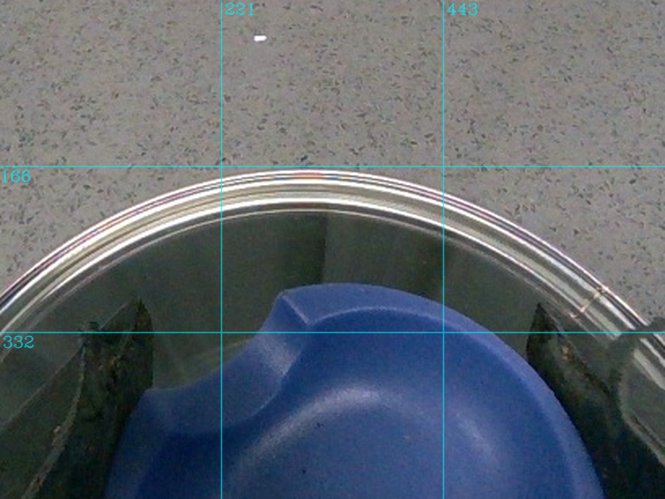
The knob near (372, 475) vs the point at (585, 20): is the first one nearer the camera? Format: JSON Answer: {"answer": true}
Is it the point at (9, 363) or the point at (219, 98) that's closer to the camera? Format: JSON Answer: {"answer": "point at (9, 363)"}
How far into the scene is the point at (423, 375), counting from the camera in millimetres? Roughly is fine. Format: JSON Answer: {"answer_mm": 88}
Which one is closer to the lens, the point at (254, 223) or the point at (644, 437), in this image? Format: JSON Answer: {"answer": "point at (644, 437)"}
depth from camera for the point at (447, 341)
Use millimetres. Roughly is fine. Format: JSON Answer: {"answer_mm": 87}
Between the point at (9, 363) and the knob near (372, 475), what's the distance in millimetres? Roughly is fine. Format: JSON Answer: {"answer_mm": 82}
